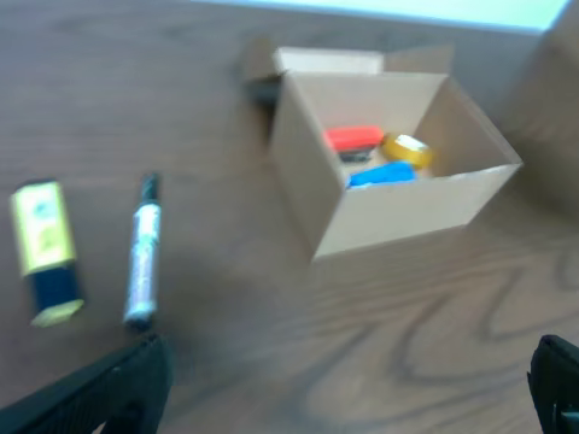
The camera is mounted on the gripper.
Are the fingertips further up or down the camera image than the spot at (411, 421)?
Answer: up
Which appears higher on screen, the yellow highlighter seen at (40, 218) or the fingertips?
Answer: the yellow highlighter seen at (40, 218)
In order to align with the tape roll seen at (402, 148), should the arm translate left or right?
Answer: right
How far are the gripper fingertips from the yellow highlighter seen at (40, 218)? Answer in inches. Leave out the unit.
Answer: 11.5
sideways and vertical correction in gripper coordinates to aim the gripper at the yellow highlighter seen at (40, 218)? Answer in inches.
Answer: left: 8.8, then down: 2.1
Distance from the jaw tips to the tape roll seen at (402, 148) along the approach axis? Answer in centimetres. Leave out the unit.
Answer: 35.8
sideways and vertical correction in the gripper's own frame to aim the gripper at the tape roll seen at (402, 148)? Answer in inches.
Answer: right: 2.4, then down: 2.0
